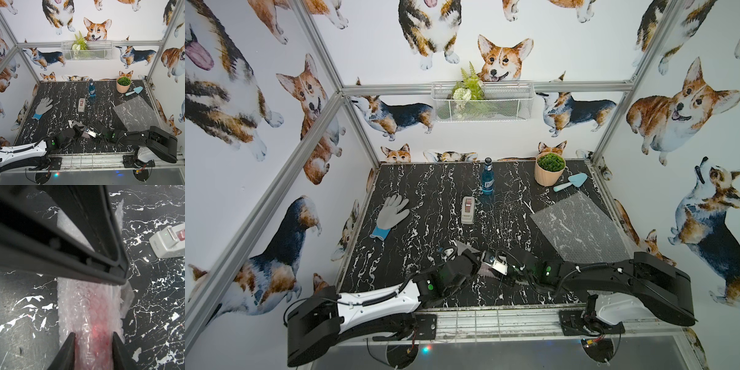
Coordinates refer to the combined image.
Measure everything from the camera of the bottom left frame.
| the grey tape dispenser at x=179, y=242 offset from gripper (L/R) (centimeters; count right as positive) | 17.5 |
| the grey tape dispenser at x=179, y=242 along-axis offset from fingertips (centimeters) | 16.0 |
